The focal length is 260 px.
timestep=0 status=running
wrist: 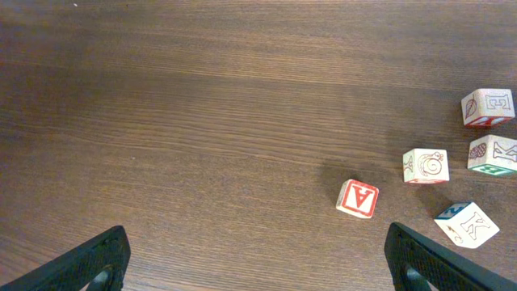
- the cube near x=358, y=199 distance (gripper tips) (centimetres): 18.9
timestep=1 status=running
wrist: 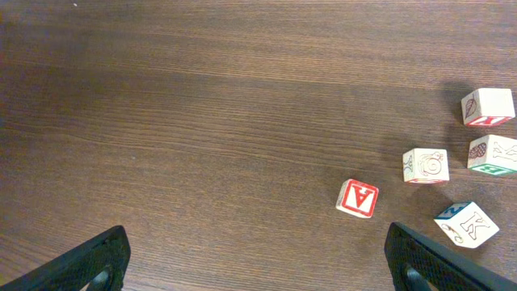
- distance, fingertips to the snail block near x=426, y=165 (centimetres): 23.5
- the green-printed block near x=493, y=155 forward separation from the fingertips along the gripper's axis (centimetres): 15.4
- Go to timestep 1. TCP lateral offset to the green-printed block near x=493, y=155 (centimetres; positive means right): 23.0
